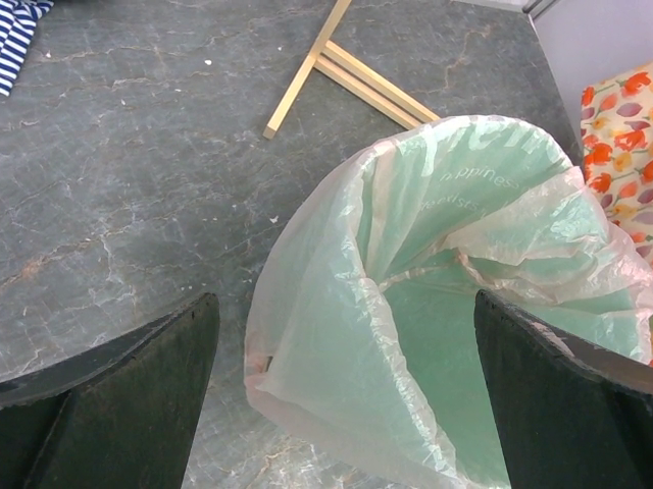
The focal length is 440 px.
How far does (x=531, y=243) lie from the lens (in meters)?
0.331

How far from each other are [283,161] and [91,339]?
0.894ft

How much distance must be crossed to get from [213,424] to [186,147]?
0.940 feet

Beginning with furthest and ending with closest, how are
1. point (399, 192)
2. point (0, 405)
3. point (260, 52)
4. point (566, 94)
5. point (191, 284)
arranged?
1. point (566, 94)
2. point (260, 52)
3. point (191, 284)
4. point (399, 192)
5. point (0, 405)

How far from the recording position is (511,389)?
0.112 m

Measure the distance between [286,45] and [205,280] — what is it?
1.067 ft

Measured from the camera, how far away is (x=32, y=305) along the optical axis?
39.3 centimetres

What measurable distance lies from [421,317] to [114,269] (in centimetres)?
30.1

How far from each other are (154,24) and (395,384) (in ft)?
1.602

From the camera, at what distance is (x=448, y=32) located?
28.06 inches

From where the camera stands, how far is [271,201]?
0.507m

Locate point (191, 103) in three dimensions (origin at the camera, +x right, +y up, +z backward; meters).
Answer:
(-0.150, 0.158, -0.500)

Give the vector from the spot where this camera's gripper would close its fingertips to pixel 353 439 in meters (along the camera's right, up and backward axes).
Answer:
(0.010, -0.096, -0.110)

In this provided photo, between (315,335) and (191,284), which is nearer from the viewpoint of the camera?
(315,335)

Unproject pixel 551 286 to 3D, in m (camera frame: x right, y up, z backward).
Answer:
(0.177, -0.033, -0.337)

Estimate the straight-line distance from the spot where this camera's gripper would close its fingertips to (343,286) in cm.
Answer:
7.6

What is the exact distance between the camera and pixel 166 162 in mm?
472

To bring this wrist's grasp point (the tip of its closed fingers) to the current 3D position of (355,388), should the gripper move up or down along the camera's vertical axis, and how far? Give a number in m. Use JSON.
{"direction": "down", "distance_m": 0.058}

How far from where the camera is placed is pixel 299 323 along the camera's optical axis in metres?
0.251

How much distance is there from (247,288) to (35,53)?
0.314 meters

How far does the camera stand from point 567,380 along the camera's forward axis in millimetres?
83

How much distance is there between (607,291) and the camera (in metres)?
0.310

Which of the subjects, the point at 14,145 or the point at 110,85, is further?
the point at 110,85

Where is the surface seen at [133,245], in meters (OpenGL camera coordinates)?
(-0.187, 0.000, -0.437)

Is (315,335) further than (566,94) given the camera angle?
No

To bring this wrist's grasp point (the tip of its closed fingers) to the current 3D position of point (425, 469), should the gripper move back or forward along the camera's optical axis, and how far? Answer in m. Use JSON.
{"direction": "forward", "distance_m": 0.074}

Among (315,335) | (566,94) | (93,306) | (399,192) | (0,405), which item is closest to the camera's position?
(0,405)
